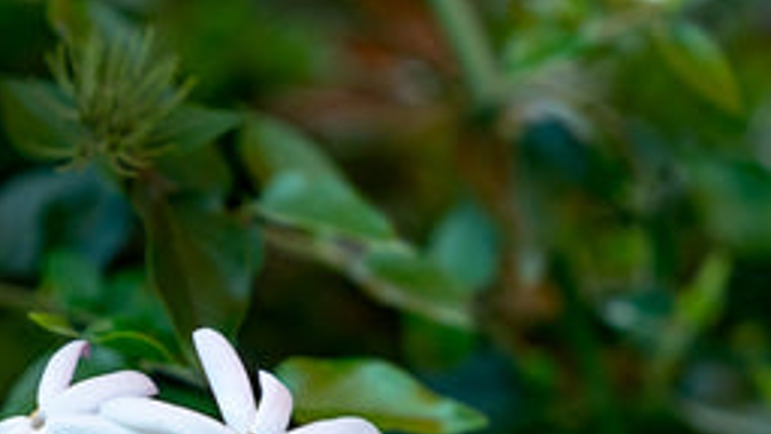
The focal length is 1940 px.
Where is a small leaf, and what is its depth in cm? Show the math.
Position in the image: (374, 396)
Edge pixels: (278, 372), (486, 423)
Apparent size = √((486 − 278)² + (423 − 372)²) = 214 px
True size ≈ 3.5 cm
Depth = focal length × true size ÷ apparent size = 1940 × 3.5 ÷ 214 = 31.7 cm
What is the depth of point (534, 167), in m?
0.432
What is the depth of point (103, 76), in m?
0.325
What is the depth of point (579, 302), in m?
0.446
